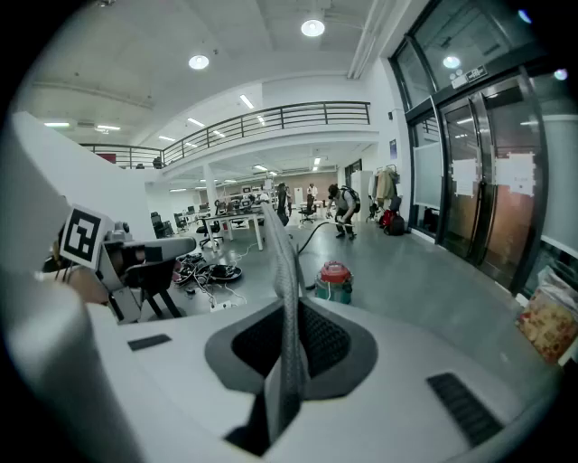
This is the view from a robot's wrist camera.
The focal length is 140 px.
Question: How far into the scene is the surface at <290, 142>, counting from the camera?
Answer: From the lens, the surface at <290, 142> is about 350 cm away.

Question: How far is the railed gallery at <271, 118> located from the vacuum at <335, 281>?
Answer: The distance separating the railed gallery at <271, 118> and the vacuum at <335, 281> is roughly 476 cm.

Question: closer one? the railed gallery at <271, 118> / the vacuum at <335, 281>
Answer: For the railed gallery at <271, 118> versus the vacuum at <335, 281>, closer to the camera is the vacuum.

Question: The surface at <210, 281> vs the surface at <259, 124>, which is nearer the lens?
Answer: Between the surface at <210, 281> and the surface at <259, 124>, the one that comes first in depth is the surface at <210, 281>.

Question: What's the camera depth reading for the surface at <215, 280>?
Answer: The estimated depth of the surface at <215, 280> from the camera is 171 cm.

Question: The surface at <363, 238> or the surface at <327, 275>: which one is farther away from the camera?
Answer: Of the pair the surface at <363, 238> and the surface at <327, 275>, the one farther out is the surface at <363, 238>.

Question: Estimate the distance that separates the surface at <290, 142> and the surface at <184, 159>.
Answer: The actual distance between the surface at <290, 142> and the surface at <184, 159> is close to 389 cm.

